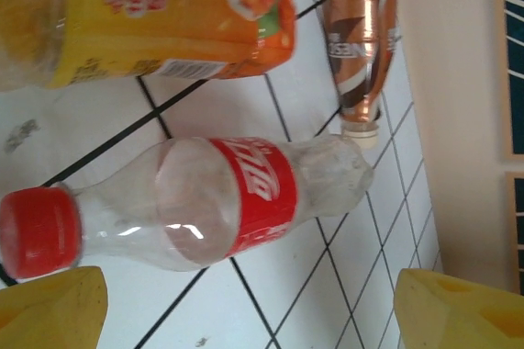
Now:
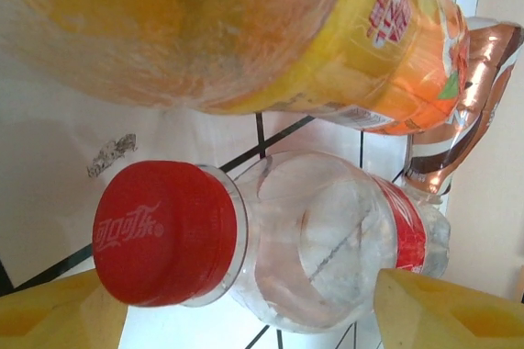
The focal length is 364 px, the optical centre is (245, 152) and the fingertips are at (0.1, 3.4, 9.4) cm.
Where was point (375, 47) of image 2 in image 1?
[134, 17]
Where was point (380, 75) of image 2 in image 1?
[164, 35]
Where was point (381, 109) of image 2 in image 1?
[205, 57]
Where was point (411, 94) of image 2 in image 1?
[219, 40]
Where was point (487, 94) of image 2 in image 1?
[378, 23]
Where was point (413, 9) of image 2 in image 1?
out of view
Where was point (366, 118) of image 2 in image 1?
[197, 67]
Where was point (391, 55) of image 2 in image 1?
[163, 19]
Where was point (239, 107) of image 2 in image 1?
[58, 77]
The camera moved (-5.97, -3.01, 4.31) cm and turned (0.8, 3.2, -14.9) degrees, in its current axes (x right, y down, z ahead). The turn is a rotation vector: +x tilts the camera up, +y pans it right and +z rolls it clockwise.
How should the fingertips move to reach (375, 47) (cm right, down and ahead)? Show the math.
Match in image 1: (134, 17)
Lens distortion: small
With the camera's turn undone = (134, 17) rotated by (-0.8, -3.2, 14.9) degrees = (151, -6)
Shift in x = 151 - 375 = -224 px
Pixels from centre = 151 - 245 = -94 px
Depth = (focal length × move right - pixels from centre × move ahead) / shift = (364 × (-5.97) - (-94) × 4.31) / (-224) = (-2173.08 - (-405.14)) / (-224) = -1767.94 / (-224) = 7.9 cm
Right of the camera = (x - centre x) × depth / focal length = (375 - 245) × 7.9 / 364 = 2.8 cm
Down from the camera = (y - centre y) × depth / focal length = (47 - 152) × 7.9 / 364 = -2.3 cm
Offset = (right, down, depth) - fingertips = (2.8, -2.3, 7.9) - (0.1, 3.4, 9.4) = (2.7, -5.7, -1.5) cm
Between the fingers? no
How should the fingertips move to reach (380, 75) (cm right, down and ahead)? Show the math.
Match in image 1: (164, 35)
Lens distortion: small
With the camera's turn undone = (164, 35) rotated by (-0.8, -3.2, 14.9) degrees = (176, 20)
Shift in x = 176 - 380 = -204 px
Pixels from centre = 176 - 245 = -69 px
Depth = (focal length × move right - pixels from centre × move ahead) / shift = (364 × (-5.97) - (-69) × 4.31) / (-204) = (-2173.08 - (-297.39)) / (-204) = -1875.69 / (-204) = 9.2 cm
Right of the camera = (x - centre x) × depth / focal length = (380 - 245) × 9.2 / 364 = 3.4 cm
Down from the camera = (y - centre y) × depth / focal length = (75 - 152) × 9.2 / 364 = -1.9 cm
Offset = (right, down, depth) - fingertips = (3.4, -1.9, 9.2) - (0.1, 3.4, 9.4) = (3.3, -5.3, -0.2) cm
Between the fingers? no
